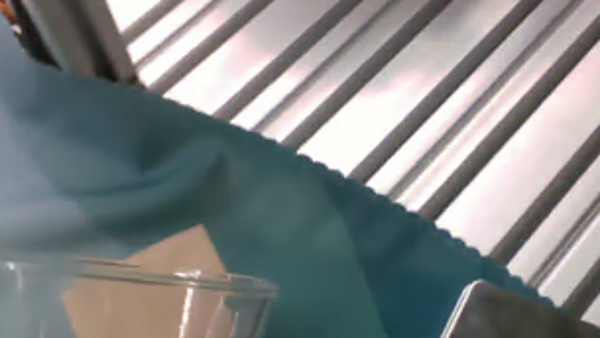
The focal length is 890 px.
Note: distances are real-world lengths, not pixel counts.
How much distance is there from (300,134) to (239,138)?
5.1cm

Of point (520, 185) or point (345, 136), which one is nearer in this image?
point (520, 185)

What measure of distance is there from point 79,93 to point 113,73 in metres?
0.018

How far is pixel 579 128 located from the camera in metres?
0.432

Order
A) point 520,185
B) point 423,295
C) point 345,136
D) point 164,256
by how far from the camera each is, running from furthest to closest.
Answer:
point 345,136
point 520,185
point 423,295
point 164,256

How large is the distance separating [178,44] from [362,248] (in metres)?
0.170

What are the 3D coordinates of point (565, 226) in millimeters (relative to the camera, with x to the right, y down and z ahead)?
(123, 27, 401)

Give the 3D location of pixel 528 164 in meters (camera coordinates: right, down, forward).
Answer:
(0.110, -0.003, 0.424)

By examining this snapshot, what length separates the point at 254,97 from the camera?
0.469 metres

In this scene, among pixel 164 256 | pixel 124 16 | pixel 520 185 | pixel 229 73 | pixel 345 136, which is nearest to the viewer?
pixel 164 256

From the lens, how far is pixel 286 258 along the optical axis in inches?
15.92

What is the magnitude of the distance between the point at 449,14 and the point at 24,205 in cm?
24.1

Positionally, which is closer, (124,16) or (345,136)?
(345,136)

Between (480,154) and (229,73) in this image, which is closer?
(480,154)

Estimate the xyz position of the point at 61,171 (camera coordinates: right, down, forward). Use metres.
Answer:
(-0.116, 0.002, 0.447)

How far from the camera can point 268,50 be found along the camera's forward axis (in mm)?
486

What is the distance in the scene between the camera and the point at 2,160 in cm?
45.8

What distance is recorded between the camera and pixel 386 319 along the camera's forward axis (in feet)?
1.250

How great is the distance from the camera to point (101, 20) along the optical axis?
1.314 feet

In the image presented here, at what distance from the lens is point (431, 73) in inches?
18.27

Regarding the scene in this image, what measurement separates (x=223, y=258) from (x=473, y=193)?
12.1cm

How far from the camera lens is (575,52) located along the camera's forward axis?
463mm

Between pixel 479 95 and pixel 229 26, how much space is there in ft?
0.475
